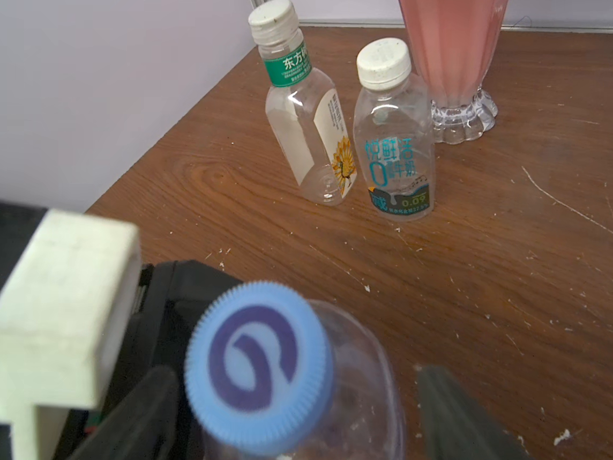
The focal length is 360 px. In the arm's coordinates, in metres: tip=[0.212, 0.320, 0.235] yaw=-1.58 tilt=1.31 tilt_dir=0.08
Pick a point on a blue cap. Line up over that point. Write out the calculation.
Blue cap: pixel (259, 358)
Where the gripper would land: (284, 386)
Gap right in the image: about 0.004 m
Gap up in the image: about -0.005 m (measured in the arm's xy plane; from this camera angle, the point appears above the landing spot)
Image right, in the arm's axes = (cos(yaw), sin(yaw)) = (cos(-1.58), sin(-1.58)) = (-0.009, -1.000)
Image up, in the arm's axes = (-sin(yaw), cos(yaw)) = (1.000, -0.009)
Move = gap right * image right + gap up * image up = 0.004 * (-0.009, -1.000) + (-0.005) * (1.000, -0.009) = (-0.005, -0.004) m
New position = tip + move = (0.212, 0.320) + (-0.005, -0.004) = (0.207, 0.316) m
Distance to move = sqrt((-0.005)^2 + (-0.004)^2) = 0.006 m
Lined up before moving (within 0.02 m)? 0.006 < 0.02, so yes
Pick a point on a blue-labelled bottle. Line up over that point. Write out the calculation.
Blue-labelled bottle: pixel (287, 335)
Where the gripper would land: (284, 386)
Gap right in the image: about 0.011 m
Gap up in the image: about -0.002 m
Image right, in the arm's axes = (cos(yaw), sin(yaw)) = (cos(-1.58), sin(-1.58)) = (-0.009, -1.000)
Image up, in the arm's axes = (-sin(yaw), cos(yaw)) = (1.000, -0.009)
Move = gap right * image right + gap up * image up = 0.011 * (-0.009, -1.000) + (-0.002) * (1.000, -0.009) = (-0.002, -0.011) m
New position = tip + move = (0.212, 0.320) + (-0.002, -0.011) = (0.210, 0.309) m
Distance to move = sqrt((-0.002)^2 + (-0.011)^2) = 0.011 m
Lined up before moving (within 0.02 m)? 0.011 < 0.02, so yes
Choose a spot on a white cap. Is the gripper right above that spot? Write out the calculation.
White cap: pixel (383, 59)
Where the gripper would land: (284, 386)
Gap right in the image: about 0.068 m
Gap up in the image: about 0.235 m
Image right, in the arm's axes = (cos(yaw), sin(yaw)) = (cos(-1.58), sin(-1.58)) = (-0.009, -1.000)
Image up, in the arm's axes = (-sin(yaw), cos(yaw)) = (1.000, -0.009)
Move = gap right * image right + gap up * image up = 0.068 * (-0.009, -1.000) + 0.235 * (1.000, -0.009) = (0.234, -0.070) m
New position = tip + move = (0.212, 0.320) + (0.234, -0.070) = (0.446, 0.250) m
Distance to move = sqrt(0.234^2 + (-0.070)^2) = 0.244 m
Lined up (within 0.02 m)? 0.244 >= 0.02, so no
